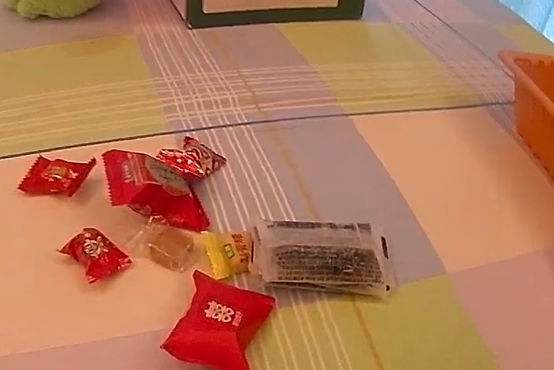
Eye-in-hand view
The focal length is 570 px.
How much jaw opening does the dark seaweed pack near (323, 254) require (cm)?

4.0 cm

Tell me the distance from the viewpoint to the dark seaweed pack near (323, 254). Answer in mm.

319 mm

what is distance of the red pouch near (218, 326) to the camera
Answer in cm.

28.3 cm

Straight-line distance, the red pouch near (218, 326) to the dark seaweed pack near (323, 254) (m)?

0.078 m

